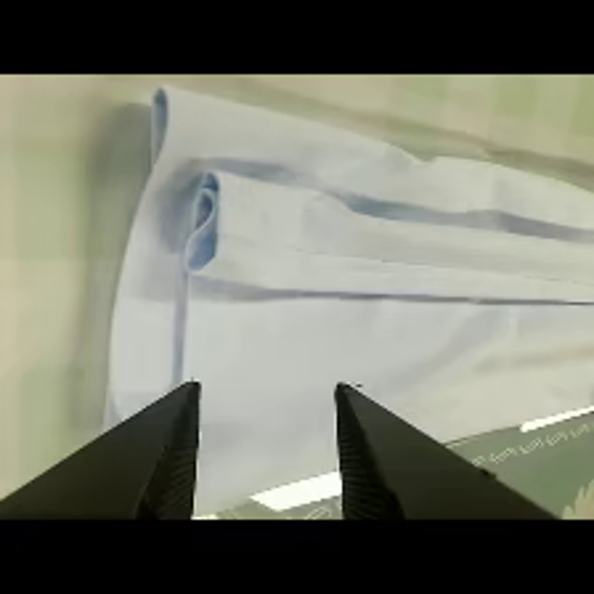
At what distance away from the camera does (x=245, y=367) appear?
271 mm

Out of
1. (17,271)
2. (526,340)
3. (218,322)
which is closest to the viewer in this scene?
(17,271)

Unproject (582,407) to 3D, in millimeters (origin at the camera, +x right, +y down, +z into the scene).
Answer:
(231, 75, 482)

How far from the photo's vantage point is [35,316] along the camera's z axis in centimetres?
20.9

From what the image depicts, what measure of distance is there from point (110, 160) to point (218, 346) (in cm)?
8.7

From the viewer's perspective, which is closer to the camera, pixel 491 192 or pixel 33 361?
pixel 33 361

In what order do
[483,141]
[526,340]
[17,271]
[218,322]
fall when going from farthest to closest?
[526,340]
[483,141]
[218,322]
[17,271]

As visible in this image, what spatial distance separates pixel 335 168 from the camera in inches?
10.61

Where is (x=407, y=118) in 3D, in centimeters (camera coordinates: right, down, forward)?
(5.9, -8.5, 28.7)

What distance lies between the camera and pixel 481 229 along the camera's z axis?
1.132 feet

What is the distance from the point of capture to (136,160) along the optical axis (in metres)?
0.21

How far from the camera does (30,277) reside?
20.4 centimetres

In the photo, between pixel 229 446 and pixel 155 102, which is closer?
pixel 155 102

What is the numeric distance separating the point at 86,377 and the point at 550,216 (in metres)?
0.29

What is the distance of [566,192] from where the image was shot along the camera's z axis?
38.6 cm

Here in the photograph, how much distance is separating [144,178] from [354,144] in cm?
9.8

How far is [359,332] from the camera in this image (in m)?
0.31

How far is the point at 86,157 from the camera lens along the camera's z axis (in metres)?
0.20

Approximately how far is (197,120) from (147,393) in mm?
103

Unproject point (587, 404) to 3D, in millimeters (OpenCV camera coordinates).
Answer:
(237, 74, 487)

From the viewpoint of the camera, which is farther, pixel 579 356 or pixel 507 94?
pixel 579 356

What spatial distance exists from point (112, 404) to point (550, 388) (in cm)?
32.7

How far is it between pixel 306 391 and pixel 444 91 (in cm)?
15.4
